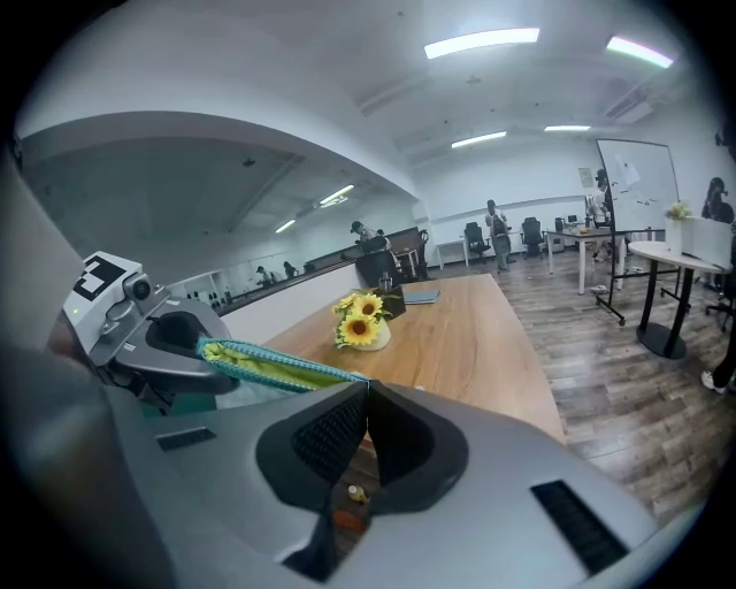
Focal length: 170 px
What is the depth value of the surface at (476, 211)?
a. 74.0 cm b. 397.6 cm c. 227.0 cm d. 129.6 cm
b
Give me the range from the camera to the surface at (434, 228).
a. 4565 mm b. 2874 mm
a
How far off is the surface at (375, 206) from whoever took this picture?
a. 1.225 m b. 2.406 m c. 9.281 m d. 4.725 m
d
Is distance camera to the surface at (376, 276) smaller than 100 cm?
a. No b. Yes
a
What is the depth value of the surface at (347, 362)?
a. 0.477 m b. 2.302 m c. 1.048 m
a
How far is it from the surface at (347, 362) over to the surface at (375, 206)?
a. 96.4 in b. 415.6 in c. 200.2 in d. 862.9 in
c
